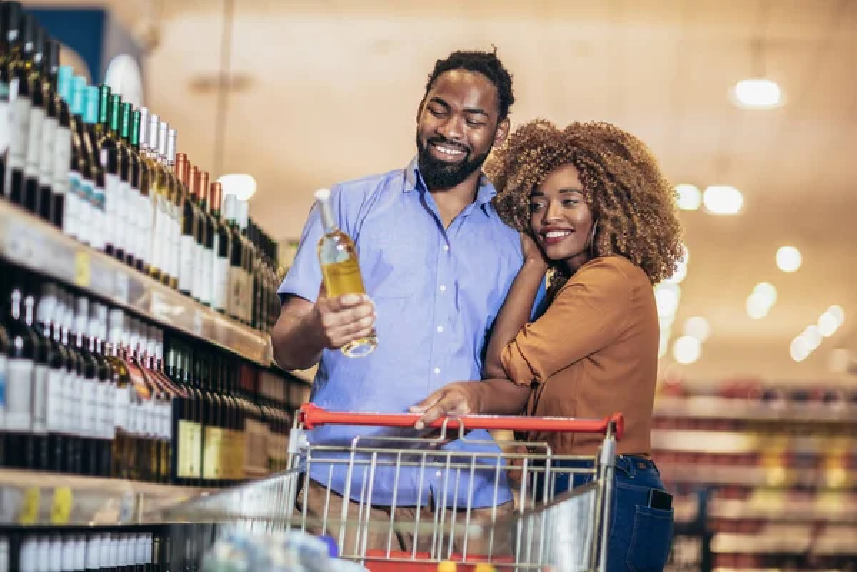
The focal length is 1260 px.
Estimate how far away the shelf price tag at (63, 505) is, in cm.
254.9
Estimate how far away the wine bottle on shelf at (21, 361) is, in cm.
246.1
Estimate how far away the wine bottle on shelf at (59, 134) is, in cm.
263.9
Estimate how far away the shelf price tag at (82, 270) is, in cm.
260.2
